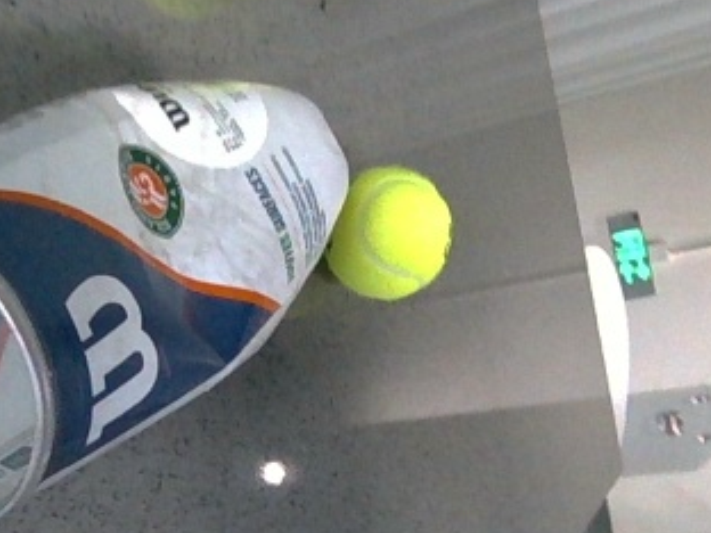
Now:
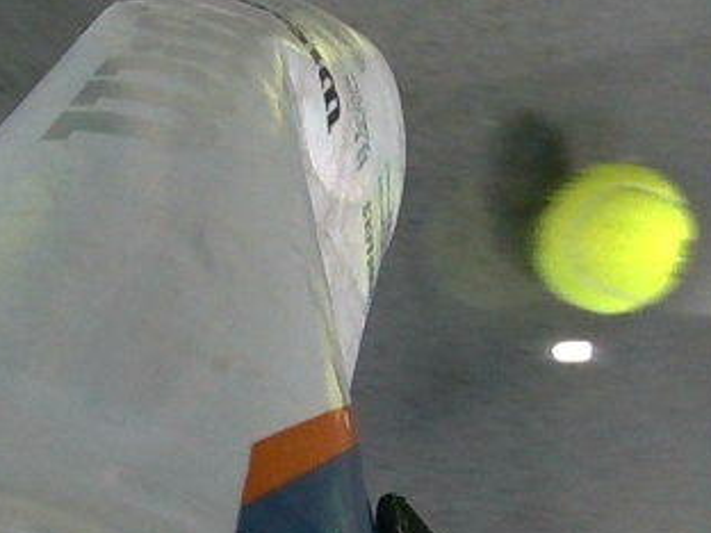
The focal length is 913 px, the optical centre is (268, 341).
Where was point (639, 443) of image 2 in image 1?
[422, 437]
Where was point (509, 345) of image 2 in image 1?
[316, 336]
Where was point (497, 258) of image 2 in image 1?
hidden
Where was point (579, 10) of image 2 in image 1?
[322, 54]
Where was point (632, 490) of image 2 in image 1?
[424, 481]
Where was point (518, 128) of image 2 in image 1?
hidden
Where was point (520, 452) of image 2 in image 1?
[340, 438]
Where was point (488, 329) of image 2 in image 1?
[300, 319]
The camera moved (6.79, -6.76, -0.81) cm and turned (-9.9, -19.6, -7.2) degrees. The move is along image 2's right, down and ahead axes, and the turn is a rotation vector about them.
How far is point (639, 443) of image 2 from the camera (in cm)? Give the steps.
Same point in image 1: (422, 437)
Lens distortion: small
With the camera's turn undone = (422, 437) rotated by (9.9, 19.6, 7.2) degrees = (770, 322)
Shift in x = 770 - 639 = 131 px
Pixels from centre = 770 - 268 = 502 px
Depth = (focal length * move right - pixels from centre * move ahead) / shift = (913 * 6.79 - 502 * (-0.81)) / 131 = (6199.27 - (-406.62)) / 131 = 6605.89 / 131 = 50.4 cm
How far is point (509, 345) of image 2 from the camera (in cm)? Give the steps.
Same point in image 1: (316, 336)
Lens distortion: small
With the camera's turn undone = (316, 336) rotated by (9.9, 19.6, 7.2) degrees = (663, 196)
Shift in x = 663 - 509 = 154 px
Pixels from centre = 663 - 268 = 395 px
Depth = (focal length * move right - pixels from centre * move ahead) / shift = (913 * 6.79 - 395 * (-0.81)) / 154 = (6199.27 - (-319.95)) / 154 = 6519.22 / 154 = 42.3 cm
